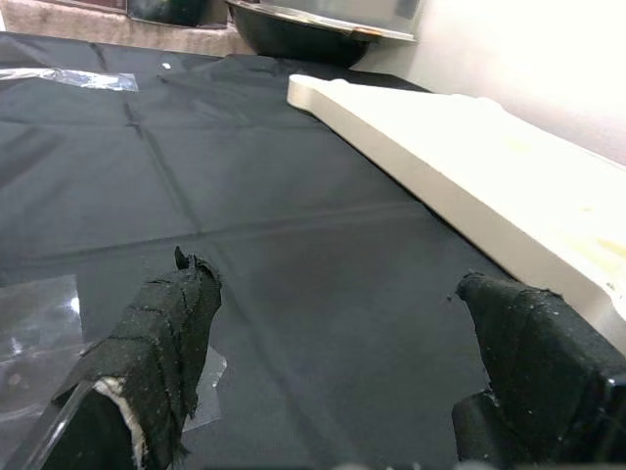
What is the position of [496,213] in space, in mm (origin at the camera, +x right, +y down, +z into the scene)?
(140, -17, 315)

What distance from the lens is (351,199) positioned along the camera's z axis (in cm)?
35.8

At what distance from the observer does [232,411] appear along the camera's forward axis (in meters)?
0.164

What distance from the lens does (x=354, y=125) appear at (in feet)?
1.523

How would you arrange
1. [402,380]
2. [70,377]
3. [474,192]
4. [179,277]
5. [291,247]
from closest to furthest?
1. [70,377]
2. [179,277]
3. [402,380]
4. [291,247]
5. [474,192]

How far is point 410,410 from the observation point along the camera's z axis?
18.4 cm

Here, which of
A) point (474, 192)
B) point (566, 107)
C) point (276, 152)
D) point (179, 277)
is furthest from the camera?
point (566, 107)

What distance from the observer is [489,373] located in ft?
0.295

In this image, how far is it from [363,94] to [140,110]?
0.988ft

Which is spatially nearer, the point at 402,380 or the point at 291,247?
the point at 402,380

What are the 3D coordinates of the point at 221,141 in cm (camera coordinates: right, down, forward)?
(-9.6, -9.4, 39.9)

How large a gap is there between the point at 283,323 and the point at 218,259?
0.062m

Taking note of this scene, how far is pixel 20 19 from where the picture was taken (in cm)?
80.5

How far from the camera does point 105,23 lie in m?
0.877

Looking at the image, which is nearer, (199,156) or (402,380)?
(402,380)

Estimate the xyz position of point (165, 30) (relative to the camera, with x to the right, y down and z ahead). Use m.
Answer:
(-0.361, -0.486, 0.943)

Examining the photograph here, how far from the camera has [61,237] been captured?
0.757 feet

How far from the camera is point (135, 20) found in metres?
0.902

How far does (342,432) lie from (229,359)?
6.0cm

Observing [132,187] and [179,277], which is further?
[132,187]

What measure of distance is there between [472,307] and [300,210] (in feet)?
0.746

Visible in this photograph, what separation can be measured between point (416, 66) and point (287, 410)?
0.917 meters

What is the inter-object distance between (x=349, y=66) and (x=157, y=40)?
461 millimetres
